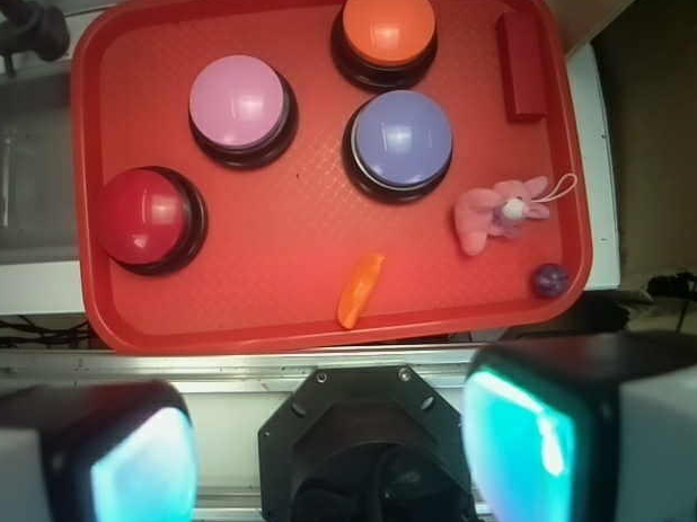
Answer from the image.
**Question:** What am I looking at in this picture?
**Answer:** A red tray seen from above holds four colourful domed push buttons, a pink plush toy, a red block, a small purple ball and an orange wedge-shaped piece, with parts of a gripper at the bottom of the view.

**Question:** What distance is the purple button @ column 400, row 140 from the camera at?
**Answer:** 269 mm

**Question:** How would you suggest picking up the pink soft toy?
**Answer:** Grip it gently around its soft body, taking care not to snag the white loop of string on the tray's rim.

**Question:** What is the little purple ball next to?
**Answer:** It is next to the pink plush toy, near the tray's lower right corner.

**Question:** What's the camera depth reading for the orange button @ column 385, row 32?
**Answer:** 274 mm

